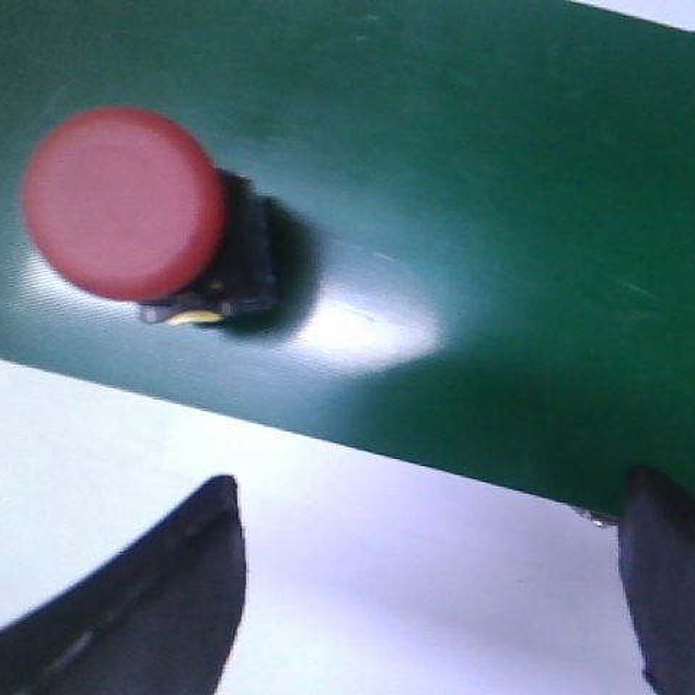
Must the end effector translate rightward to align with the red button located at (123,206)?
no
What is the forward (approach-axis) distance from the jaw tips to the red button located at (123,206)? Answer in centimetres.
around 3.4cm
